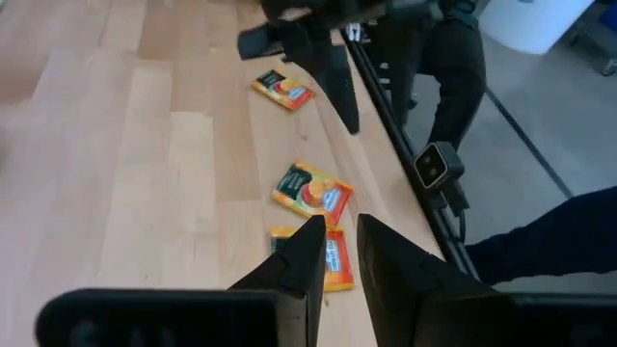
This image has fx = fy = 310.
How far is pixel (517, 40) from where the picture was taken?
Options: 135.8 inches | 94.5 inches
94.5 inches
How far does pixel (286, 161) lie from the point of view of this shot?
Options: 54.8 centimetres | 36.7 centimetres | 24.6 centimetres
36.7 centimetres
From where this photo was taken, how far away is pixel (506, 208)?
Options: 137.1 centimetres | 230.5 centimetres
137.1 centimetres
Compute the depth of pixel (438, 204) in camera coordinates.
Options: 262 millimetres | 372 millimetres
372 millimetres
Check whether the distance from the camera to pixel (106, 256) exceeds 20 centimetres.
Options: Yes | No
Yes
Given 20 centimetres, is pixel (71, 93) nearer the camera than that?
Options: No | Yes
No
